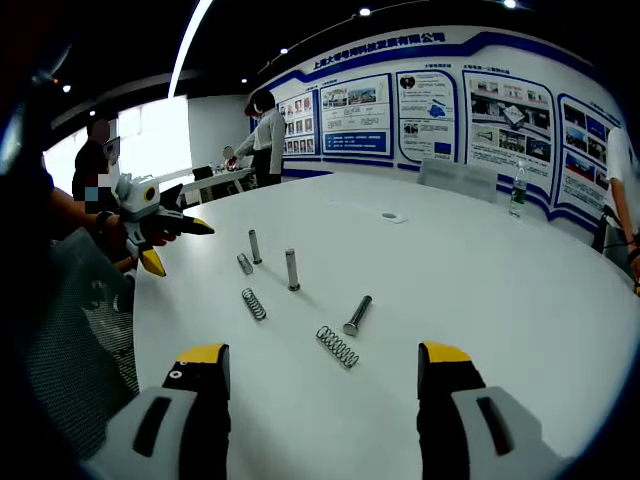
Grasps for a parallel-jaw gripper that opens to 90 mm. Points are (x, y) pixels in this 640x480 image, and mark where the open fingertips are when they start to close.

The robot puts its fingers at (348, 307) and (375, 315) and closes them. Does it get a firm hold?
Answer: Yes

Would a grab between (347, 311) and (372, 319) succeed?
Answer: Yes

